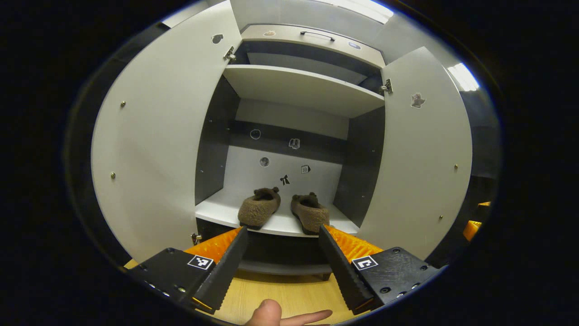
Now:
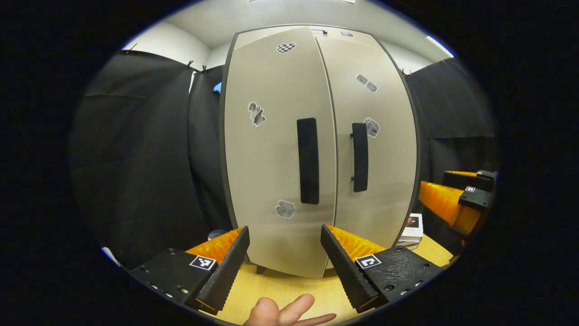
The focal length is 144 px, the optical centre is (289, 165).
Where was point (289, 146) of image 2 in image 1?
moved
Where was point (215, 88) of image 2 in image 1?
hidden
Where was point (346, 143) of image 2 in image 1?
moved
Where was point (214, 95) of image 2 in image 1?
hidden
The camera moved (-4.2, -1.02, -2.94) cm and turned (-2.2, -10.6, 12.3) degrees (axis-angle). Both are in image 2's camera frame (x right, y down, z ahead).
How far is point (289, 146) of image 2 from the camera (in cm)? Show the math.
Match in image 1: it moved, so can't triangulate
Depth ~ 24.9 cm
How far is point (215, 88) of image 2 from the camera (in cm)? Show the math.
Match in image 1: hidden, so can't triangulate
Depth ~ 72.7 cm
